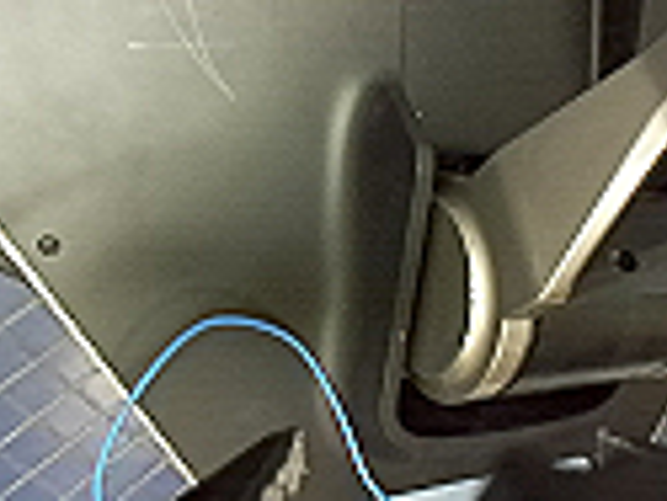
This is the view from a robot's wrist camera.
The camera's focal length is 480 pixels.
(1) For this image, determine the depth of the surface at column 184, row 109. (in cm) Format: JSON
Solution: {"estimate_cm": 24.4}
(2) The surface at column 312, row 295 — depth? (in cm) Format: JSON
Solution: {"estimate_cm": 27.8}
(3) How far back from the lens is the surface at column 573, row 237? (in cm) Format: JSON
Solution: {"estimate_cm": 18.4}
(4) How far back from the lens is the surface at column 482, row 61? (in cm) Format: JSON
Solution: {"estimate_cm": 33.2}
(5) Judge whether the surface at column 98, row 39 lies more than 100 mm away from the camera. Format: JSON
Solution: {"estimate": true}
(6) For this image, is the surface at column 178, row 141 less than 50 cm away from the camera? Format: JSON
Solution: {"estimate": true}
